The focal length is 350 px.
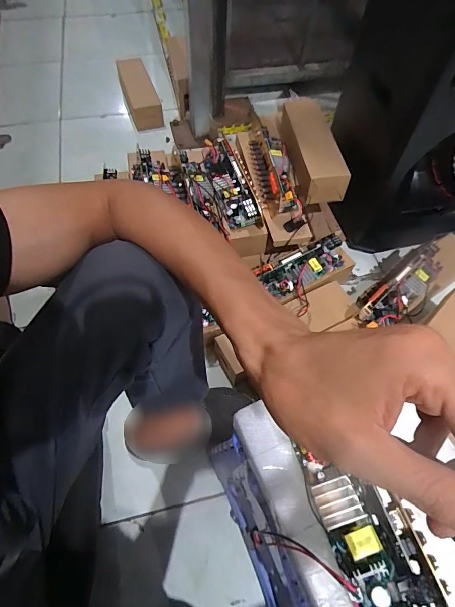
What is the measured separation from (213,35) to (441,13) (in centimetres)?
55.2

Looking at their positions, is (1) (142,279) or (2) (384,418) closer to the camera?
(2) (384,418)

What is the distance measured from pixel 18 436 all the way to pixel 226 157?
668mm

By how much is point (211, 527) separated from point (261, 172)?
0.729 metres

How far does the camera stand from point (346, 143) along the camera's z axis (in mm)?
889

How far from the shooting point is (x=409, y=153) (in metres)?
0.720

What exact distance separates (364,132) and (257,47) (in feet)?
1.988

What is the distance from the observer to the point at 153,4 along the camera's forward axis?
1465 millimetres

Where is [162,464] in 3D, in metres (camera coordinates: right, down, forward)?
(-0.121, 0.298, 0.655)

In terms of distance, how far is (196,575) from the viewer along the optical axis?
0.579m

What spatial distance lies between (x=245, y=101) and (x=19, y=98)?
74.9 cm

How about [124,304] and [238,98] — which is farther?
[238,98]

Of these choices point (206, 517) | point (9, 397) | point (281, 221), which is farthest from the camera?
point (281, 221)

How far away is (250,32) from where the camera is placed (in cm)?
114.8

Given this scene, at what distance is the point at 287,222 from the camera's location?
781 millimetres

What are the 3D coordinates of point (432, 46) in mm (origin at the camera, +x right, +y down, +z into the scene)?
(406, -509, 702)

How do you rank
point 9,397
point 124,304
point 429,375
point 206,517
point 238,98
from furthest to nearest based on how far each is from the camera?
point 238,98, point 206,517, point 9,397, point 124,304, point 429,375

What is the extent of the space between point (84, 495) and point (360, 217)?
842 mm

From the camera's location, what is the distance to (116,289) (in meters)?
0.274

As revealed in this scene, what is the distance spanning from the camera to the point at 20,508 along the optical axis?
39.6cm

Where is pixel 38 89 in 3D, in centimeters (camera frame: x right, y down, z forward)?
(-64.4, -72.9, 120.6)

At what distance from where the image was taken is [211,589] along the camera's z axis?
1.867 feet

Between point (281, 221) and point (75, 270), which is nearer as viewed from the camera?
point (75, 270)
